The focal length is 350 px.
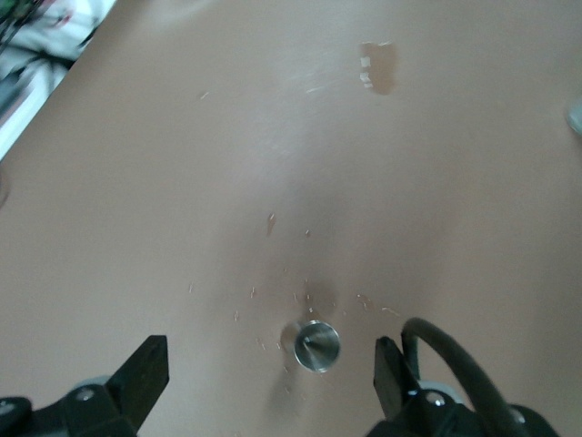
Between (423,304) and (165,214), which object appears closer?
(165,214)

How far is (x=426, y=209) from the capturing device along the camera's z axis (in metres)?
0.551

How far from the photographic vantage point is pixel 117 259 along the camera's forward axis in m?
0.450

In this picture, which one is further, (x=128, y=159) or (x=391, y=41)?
(x=391, y=41)

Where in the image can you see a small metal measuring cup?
[317,346]

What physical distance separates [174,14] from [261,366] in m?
0.543

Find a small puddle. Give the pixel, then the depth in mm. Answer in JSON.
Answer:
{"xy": [377, 66], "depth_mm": 602}

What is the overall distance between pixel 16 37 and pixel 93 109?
0.444ft

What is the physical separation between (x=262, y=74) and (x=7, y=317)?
472mm

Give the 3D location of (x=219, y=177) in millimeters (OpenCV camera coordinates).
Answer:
(-105, -63, 500)

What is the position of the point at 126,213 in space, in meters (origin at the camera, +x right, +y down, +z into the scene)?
(-0.222, -0.012, 0.466)

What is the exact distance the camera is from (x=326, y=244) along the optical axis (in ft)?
1.661

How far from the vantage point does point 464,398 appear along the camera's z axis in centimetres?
47.2

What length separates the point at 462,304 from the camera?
0.522 meters

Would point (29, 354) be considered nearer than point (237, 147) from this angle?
Yes

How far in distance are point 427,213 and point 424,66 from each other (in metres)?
0.274

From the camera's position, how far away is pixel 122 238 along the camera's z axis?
45.8 cm

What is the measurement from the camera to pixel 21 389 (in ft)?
1.305

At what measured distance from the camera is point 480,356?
0.508 meters
